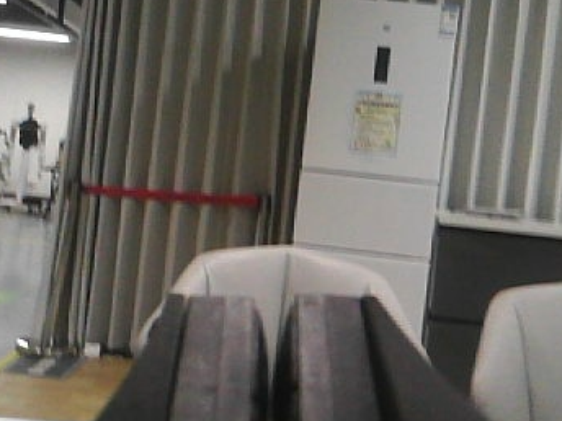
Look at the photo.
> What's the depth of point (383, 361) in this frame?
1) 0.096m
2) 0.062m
1) 0.096m
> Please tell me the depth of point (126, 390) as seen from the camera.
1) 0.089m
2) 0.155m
1) 0.089m
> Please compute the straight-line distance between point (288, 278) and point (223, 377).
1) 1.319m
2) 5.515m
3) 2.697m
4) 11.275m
1) 1.319m
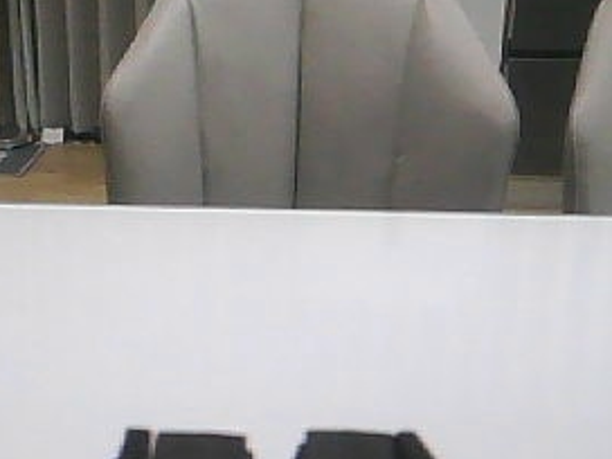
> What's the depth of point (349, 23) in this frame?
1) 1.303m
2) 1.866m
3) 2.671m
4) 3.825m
1) 1.303m
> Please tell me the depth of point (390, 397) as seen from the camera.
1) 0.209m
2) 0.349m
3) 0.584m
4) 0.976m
3) 0.584m
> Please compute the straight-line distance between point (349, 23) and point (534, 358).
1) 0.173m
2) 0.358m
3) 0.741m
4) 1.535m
3) 0.741m
